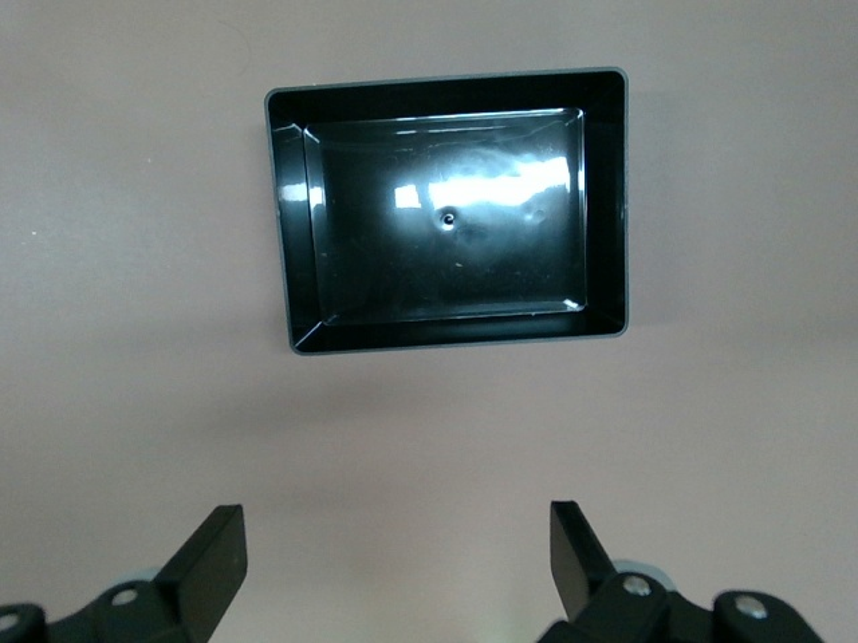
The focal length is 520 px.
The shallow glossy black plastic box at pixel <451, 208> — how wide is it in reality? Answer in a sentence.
The shallow glossy black plastic box at pixel <451, 208> is roughly 13 inches across.

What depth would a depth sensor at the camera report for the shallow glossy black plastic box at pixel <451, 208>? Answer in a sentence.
The shallow glossy black plastic box at pixel <451, 208> appears at a camera distance of 22 inches.

